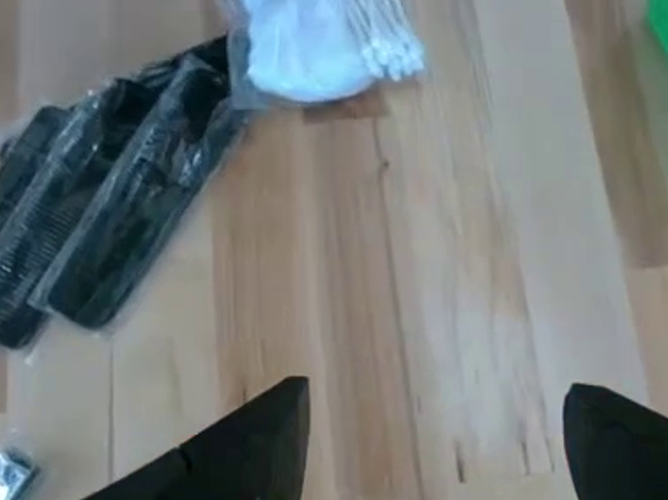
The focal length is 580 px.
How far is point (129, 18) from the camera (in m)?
0.276
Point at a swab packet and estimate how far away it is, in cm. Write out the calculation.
Location: (311, 46)
Edge pixels: (230, 46), (411, 29)
Span in pixels = √((411 − 230)² + (46 − 29)²) = 182 px
Actual span ≈ 8.4 cm
Distance from the camera = focal length × actual span / span in pixels = 580 × 8.4 / 182 = 26.8 cm
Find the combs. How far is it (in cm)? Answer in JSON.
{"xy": [64, 212], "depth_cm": 24.6}
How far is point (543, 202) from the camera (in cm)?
25.5
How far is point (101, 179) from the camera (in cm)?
25.0
